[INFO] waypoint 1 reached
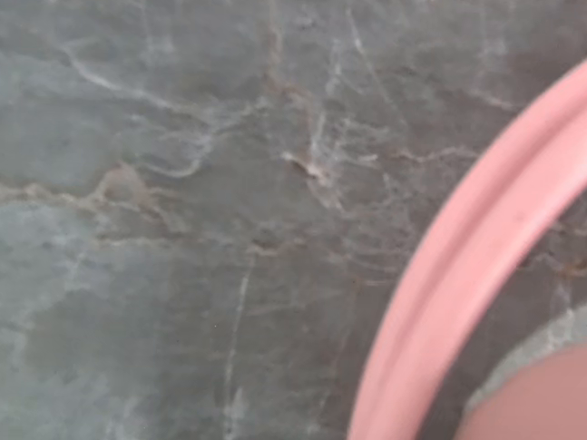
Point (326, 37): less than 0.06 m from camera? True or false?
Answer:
False
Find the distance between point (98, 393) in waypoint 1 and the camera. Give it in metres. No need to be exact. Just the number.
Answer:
0.10
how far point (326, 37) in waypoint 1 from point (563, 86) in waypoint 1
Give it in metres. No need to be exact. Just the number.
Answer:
0.04
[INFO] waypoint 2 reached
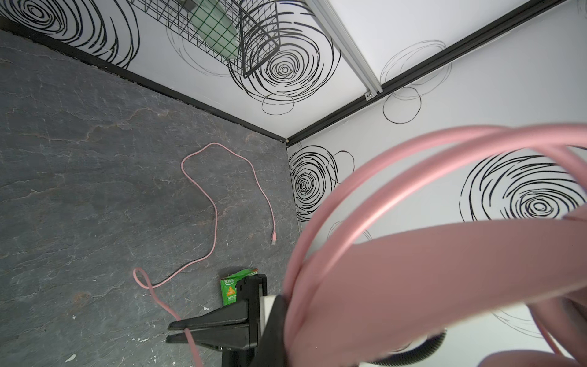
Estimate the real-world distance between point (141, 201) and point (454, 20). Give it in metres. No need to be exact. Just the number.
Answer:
0.86
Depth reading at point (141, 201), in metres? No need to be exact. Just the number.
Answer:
0.44
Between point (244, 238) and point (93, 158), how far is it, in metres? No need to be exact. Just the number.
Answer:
0.39
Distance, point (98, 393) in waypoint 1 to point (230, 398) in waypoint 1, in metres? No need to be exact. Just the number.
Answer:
0.02
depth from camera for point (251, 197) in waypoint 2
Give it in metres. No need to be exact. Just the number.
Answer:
0.69
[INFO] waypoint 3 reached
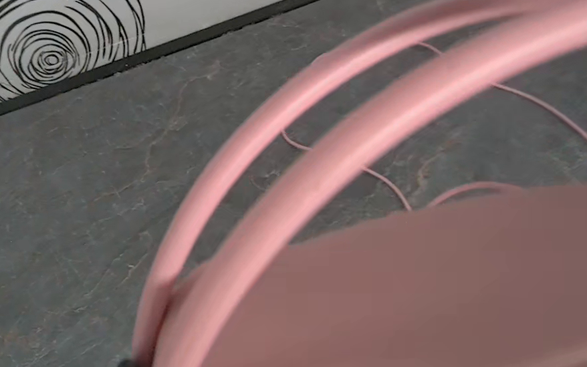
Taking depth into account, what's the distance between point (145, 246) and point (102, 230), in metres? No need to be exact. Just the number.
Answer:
0.06
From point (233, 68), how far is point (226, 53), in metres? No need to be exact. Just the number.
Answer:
0.03
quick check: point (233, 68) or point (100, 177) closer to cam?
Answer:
point (100, 177)
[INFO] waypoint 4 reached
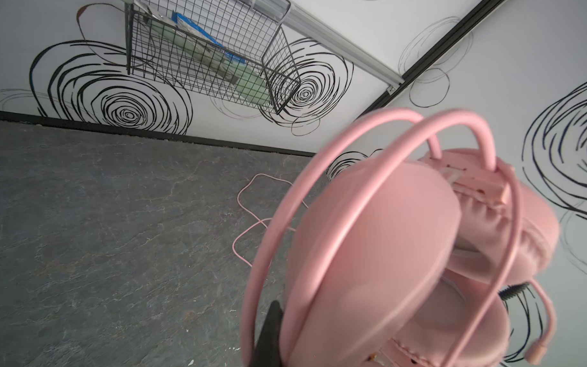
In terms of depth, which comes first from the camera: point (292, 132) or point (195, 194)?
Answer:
point (195, 194)
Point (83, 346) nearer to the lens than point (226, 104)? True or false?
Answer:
True
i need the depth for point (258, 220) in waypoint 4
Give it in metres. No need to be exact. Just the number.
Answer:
0.66
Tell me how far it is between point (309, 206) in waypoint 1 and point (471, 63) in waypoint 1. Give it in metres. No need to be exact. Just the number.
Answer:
0.03
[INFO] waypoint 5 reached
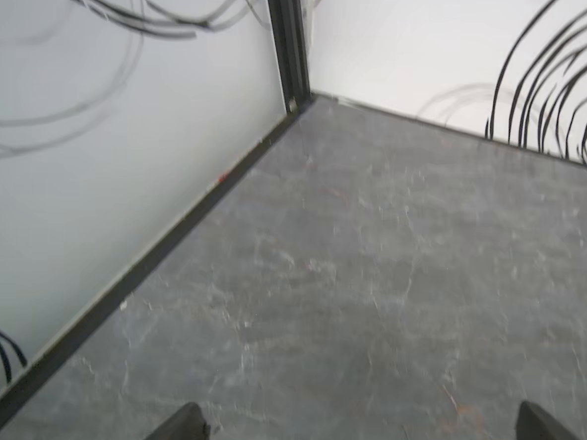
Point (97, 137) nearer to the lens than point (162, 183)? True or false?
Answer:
True
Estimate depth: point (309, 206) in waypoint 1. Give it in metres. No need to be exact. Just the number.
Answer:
0.09
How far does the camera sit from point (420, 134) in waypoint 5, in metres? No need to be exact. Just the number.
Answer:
0.38
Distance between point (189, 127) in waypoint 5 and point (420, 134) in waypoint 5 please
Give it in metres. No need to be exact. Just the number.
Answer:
0.26
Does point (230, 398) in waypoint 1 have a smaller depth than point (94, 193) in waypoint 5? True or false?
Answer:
True
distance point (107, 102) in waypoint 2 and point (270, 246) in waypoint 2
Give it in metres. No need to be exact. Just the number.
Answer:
0.55
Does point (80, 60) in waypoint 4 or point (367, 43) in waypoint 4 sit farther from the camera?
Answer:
point (367, 43) in waypoint 4
